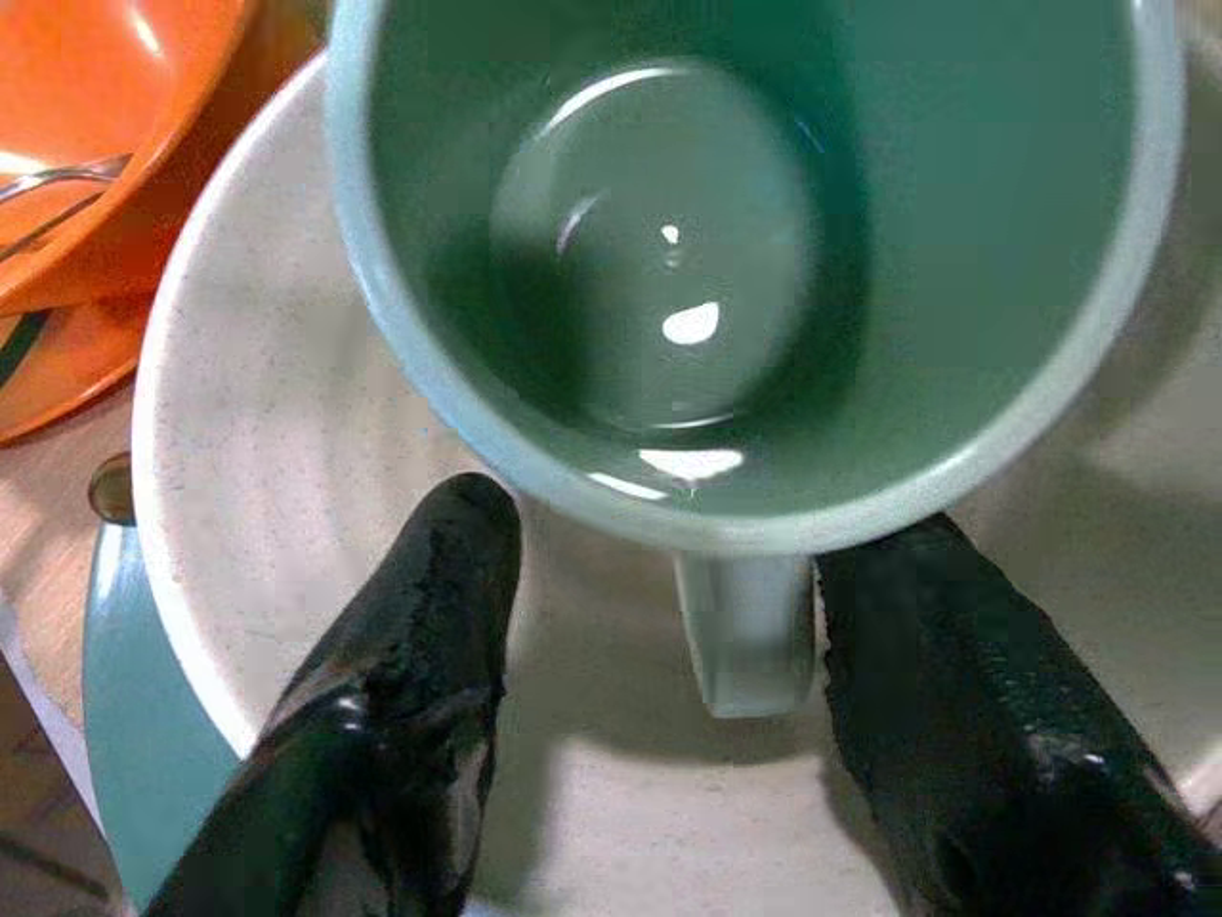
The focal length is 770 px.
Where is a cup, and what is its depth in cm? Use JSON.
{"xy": [745, 276], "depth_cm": 11.8}
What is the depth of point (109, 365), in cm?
23.4
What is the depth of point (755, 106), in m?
0.114
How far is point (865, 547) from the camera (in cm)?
7.8
